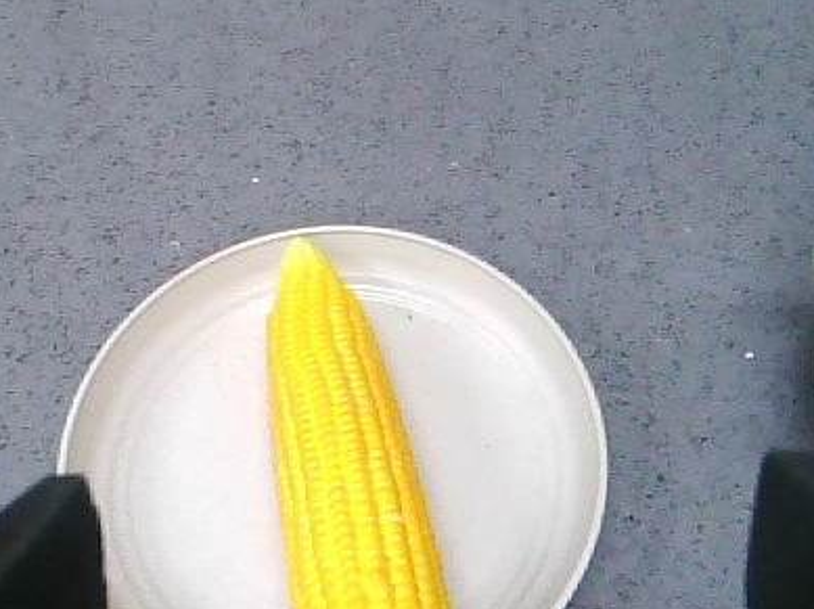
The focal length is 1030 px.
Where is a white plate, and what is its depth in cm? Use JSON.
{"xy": [166, 432], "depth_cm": 39.3}
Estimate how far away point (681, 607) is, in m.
0.371
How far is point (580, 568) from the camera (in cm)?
35.1
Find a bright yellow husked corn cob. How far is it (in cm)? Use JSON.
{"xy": [367, 566], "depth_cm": 32.6}
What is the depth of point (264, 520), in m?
0.376
